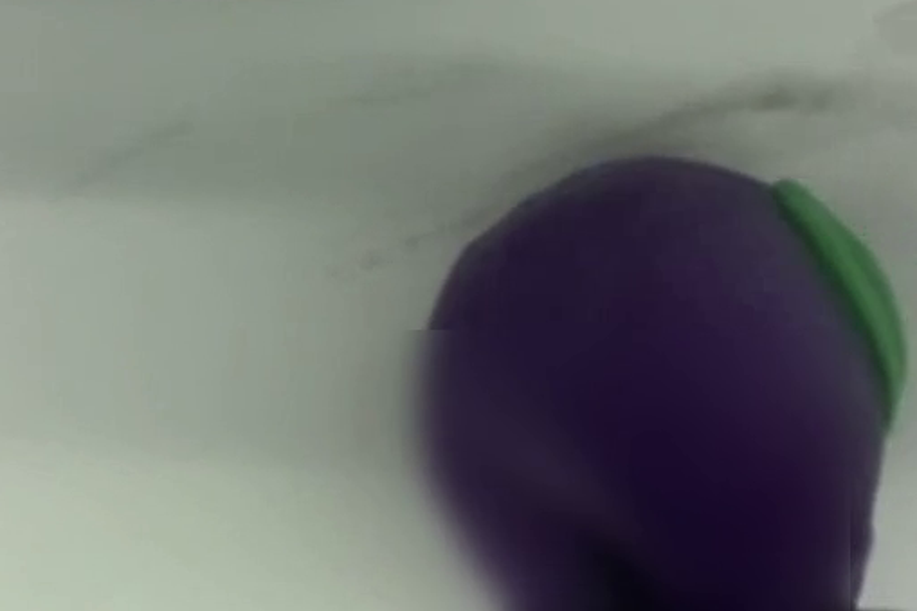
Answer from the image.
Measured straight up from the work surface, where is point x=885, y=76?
0.000 meters.
